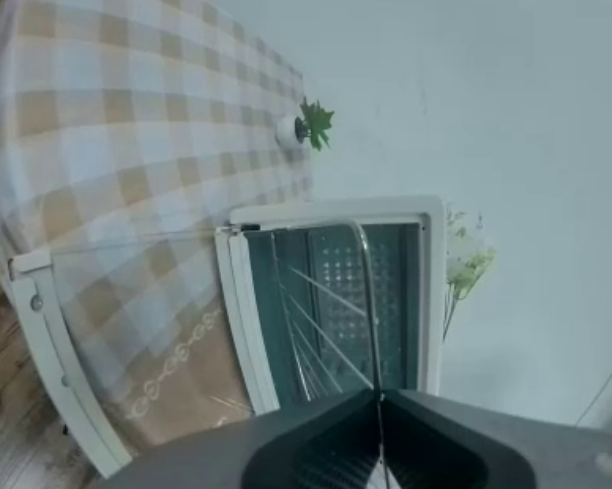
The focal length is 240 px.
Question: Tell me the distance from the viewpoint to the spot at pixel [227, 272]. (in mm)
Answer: about 288 millimeters

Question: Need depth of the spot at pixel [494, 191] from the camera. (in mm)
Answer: about 493 millimeters

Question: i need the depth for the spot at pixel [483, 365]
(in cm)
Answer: about 65.1 centimeters

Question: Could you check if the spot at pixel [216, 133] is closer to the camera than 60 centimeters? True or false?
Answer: true

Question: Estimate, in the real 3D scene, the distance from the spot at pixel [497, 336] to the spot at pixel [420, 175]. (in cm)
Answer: about 61.8 centimeters

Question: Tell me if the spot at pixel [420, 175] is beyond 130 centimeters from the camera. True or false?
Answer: false

